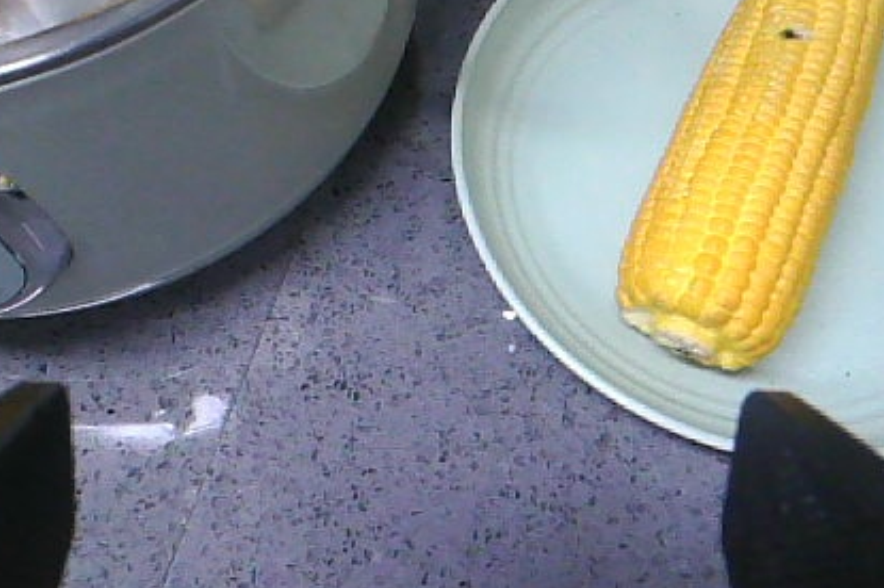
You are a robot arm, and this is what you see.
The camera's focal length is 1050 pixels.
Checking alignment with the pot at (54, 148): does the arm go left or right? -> I'd say left.
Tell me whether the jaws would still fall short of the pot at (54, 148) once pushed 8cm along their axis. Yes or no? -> yes
